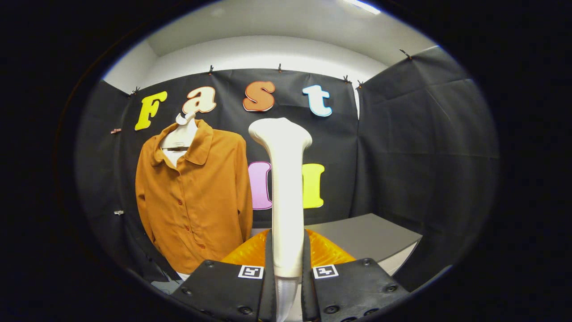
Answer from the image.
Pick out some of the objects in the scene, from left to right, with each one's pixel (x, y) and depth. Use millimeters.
white clothes hanger: [181, 138]; 360 mm
orange button-up shirt: [195, 210]; 344 mm
yellow letter: [201, 99]; 713 mm
pink letter: [258, 171]; 821 mm
yellow letter: [311, 173]; 895 mm
black curtain: [334, 146]; 927 mm

